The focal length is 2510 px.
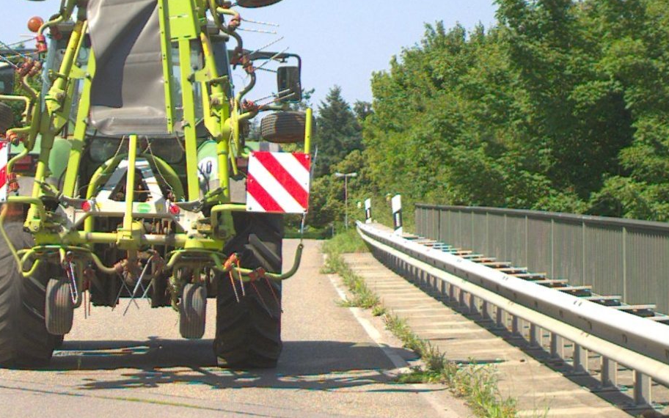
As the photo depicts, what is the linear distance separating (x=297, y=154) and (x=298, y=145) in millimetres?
66

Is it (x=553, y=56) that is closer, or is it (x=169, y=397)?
(x=169, y=397)

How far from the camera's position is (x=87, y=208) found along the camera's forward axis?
17.3 meters

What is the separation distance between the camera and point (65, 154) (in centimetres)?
1745

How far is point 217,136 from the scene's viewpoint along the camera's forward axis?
57.5 feet

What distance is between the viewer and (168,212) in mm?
17387

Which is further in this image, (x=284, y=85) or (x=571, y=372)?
(x=571, y=372)

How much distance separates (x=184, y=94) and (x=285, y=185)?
904 millimetres

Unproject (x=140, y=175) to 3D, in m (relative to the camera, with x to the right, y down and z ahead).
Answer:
(-1.39, -0.24, 17.99)

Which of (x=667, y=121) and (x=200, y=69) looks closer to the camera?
(x=200, y=69)

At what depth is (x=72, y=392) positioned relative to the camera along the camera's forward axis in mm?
17545

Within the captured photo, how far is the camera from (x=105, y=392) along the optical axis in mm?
17467

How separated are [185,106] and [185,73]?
240 mm

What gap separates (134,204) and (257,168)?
4.39 ft

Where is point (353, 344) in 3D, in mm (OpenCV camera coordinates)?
(164, 1204, 22528)

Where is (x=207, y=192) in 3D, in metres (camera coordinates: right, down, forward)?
(-0.88, -0.11, 17.34)

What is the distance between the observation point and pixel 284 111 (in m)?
17.7

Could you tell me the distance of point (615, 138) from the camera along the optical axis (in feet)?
145

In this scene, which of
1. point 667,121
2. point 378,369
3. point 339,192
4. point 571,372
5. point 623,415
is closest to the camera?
point 623,415

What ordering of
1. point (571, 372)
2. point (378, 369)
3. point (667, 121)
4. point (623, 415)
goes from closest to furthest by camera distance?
point (623, 415), point (571, 372), point (378, 369), point (667, 121)

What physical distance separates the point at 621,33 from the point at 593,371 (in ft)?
94.0

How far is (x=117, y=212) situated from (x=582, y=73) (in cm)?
2649

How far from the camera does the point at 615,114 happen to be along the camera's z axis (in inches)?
1762
